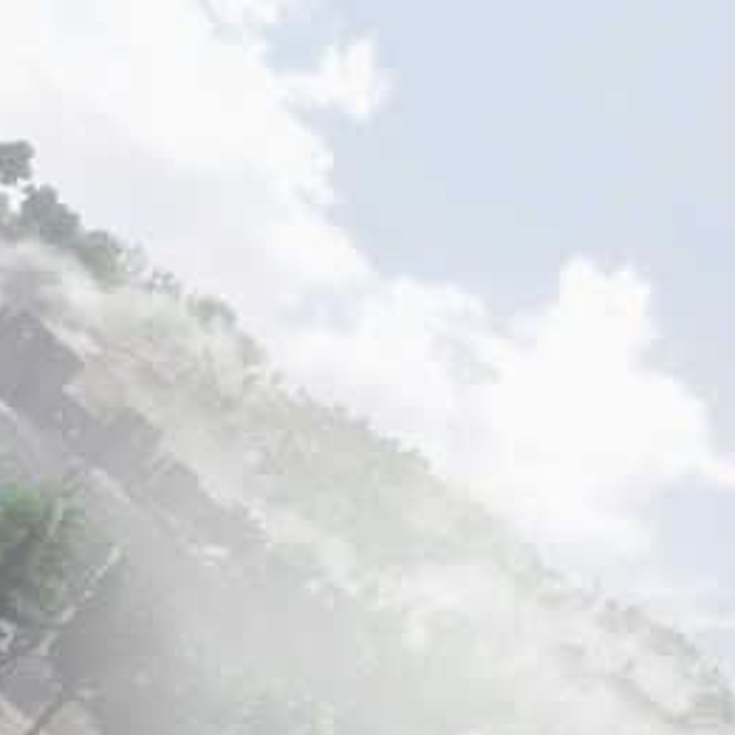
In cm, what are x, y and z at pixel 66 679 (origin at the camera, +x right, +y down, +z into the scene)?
(-1719, 1854, 5288)

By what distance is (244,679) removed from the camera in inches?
2118

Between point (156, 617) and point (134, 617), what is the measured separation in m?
1.21

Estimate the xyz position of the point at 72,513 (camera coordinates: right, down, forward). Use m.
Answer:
(-11.24, 6.06, 36.59)

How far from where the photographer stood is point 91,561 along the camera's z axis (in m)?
51.0

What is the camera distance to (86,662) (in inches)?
1987

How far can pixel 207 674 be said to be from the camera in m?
53.6

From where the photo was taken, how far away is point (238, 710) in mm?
53306

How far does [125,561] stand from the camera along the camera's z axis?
51.6 metres

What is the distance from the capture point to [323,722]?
187 feet

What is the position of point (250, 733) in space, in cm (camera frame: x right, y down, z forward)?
(-698, 2240, 5303)

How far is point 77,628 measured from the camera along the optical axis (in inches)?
1987

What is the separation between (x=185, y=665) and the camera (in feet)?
176
